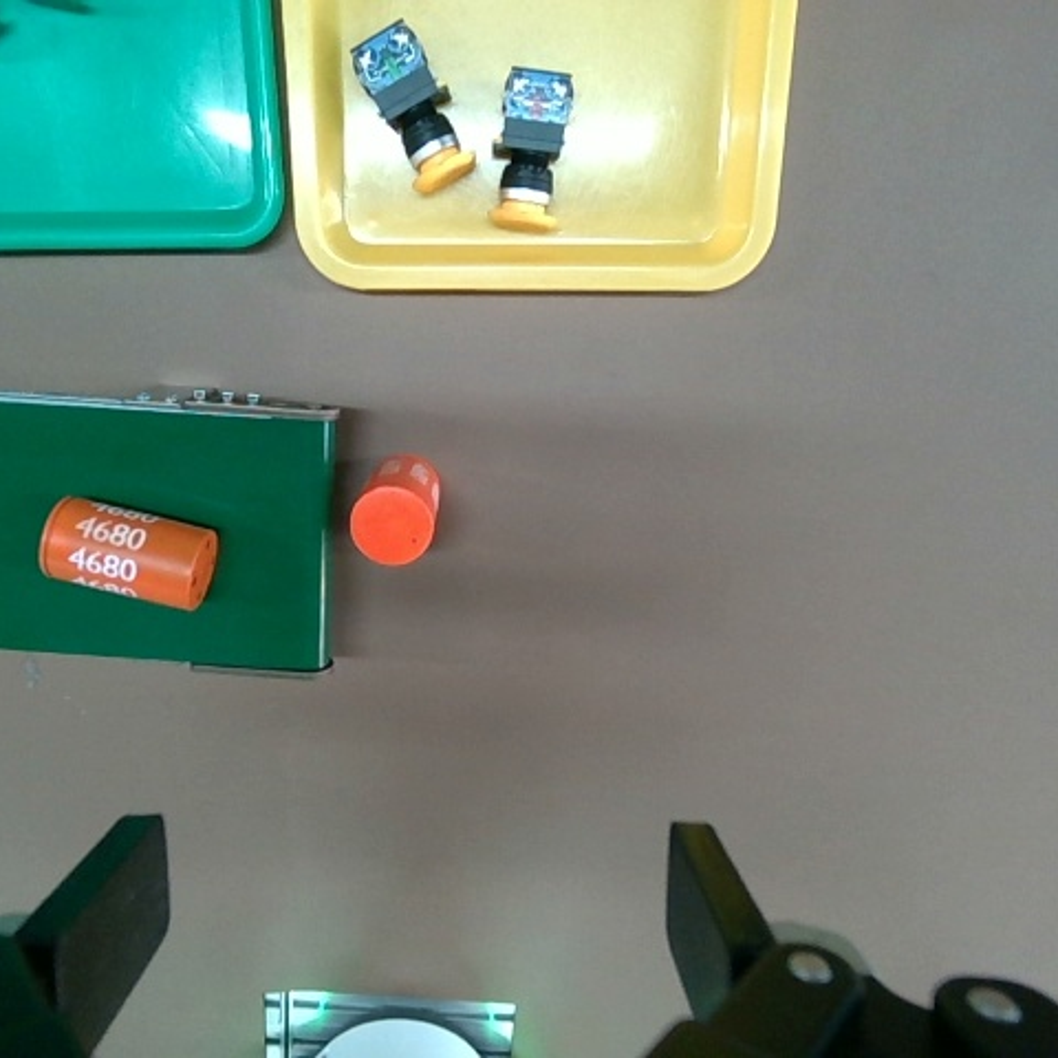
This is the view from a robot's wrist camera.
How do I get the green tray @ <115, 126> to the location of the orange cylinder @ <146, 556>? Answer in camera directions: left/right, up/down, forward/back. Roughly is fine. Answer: Right: 3cm, then down: 24cm, then back: 2cm
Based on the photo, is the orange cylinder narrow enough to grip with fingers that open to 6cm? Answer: Yes
